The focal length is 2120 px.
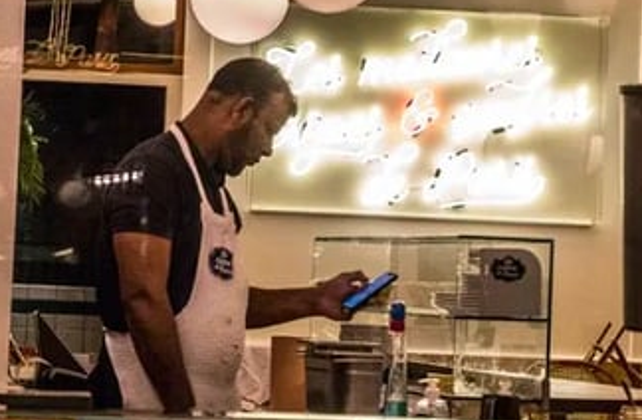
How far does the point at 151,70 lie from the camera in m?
11.8

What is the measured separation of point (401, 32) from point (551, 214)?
4.48ft

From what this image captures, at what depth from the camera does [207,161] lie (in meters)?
4.73

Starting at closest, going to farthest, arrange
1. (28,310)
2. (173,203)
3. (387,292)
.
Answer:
(173,203) < (387,292) < (28,310)

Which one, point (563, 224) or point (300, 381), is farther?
point (563, 224)

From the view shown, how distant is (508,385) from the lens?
5.28m

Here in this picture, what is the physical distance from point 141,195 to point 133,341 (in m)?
0.42

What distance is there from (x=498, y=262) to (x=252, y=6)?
1243mm

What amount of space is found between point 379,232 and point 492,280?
6.72 metres

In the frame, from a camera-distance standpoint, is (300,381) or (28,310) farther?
(28,310)

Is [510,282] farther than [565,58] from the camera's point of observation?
No

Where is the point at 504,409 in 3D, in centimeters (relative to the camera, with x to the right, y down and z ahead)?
(37, 40, 429)

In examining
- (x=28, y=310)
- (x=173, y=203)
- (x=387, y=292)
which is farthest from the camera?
(x=28, y=310)

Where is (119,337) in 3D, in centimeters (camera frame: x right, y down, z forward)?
(-41, 26, 436)

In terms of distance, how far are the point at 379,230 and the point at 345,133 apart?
23.0 inches

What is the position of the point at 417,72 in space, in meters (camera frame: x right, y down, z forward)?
(0.54, -0.78, 12.01)

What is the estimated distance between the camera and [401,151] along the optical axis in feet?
39.6

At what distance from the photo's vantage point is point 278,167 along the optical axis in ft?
39.4

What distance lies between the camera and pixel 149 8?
11.3 metres

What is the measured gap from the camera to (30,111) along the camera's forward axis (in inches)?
448

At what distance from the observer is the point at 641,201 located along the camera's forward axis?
2.21 metres

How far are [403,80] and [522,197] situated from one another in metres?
0.98

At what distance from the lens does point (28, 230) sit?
1112 cm
